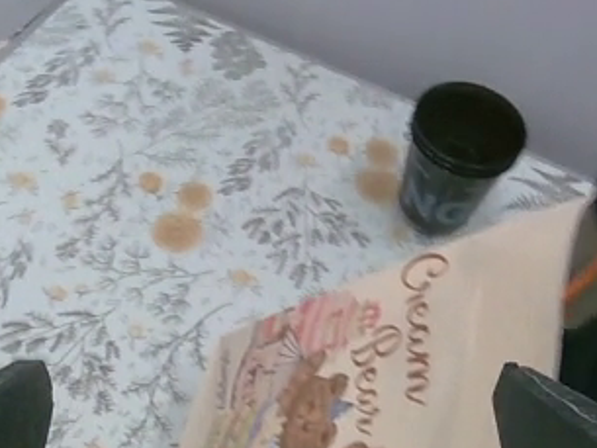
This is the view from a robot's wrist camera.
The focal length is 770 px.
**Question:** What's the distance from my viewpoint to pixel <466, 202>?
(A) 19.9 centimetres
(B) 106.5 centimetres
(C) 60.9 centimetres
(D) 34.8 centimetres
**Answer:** (C) 60.9 centimetres

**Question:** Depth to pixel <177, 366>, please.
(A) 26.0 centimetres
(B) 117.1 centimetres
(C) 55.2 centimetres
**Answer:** (C) 55.2 centimetres

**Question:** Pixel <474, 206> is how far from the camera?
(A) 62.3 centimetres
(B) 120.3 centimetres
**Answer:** (A) 62.3 centimetres

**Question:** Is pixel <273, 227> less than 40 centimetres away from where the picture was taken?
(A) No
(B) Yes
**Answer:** (A) No

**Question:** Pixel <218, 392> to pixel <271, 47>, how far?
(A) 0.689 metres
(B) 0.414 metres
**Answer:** (B) 0.414 metres

